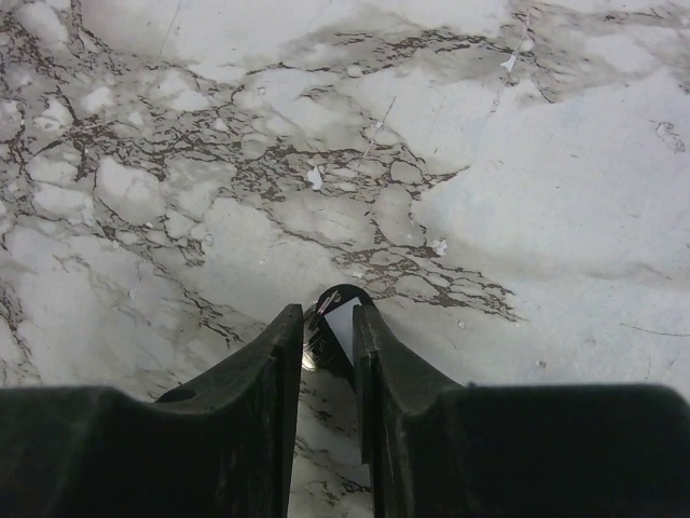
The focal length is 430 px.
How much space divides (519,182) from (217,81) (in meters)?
0.132

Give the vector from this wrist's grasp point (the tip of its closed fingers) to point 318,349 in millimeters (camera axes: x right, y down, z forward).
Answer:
(-4, 14, 9)

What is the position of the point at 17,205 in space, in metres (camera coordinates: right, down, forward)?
(-0.152, -0.026, 0.193)

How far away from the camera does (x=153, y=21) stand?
19.3 cm

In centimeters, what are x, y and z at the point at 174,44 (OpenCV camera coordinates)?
(-7.8, -9.7, 18.9)

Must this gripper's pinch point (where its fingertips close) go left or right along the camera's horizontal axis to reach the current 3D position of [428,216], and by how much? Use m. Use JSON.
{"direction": "right", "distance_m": 0.037}

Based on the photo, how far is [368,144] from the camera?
0.546ft

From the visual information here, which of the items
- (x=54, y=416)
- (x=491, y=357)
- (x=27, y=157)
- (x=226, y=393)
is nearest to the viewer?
(x=54, y=416)

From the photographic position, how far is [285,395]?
0.325 ft

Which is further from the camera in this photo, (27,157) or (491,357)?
(27,157)

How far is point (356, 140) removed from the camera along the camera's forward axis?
167mm

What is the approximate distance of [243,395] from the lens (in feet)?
0.237

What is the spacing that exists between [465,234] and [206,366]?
0.366 ft

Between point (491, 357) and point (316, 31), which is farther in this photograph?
point (316, 31)

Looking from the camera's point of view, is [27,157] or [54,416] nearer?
[54,416]

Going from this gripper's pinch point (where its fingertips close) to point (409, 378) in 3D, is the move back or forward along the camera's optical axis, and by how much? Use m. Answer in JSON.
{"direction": "back", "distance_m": 0.067}

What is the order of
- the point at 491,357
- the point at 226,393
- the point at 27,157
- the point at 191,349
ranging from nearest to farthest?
the point at 226,393
the point at 491,357
the point at 191,349
the point at 27,157

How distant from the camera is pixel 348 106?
0.170 m

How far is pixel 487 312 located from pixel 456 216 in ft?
0.120

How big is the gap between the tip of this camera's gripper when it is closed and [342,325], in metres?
0.010

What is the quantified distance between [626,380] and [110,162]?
8.67 inches

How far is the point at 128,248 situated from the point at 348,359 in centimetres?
10.5

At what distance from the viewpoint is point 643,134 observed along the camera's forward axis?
0.486ft

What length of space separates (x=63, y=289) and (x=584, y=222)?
212 millimetres

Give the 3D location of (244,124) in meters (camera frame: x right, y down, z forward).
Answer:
(-0.043, -0.057, 0.177)

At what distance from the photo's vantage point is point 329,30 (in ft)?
0.577

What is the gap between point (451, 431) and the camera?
0.034 meters
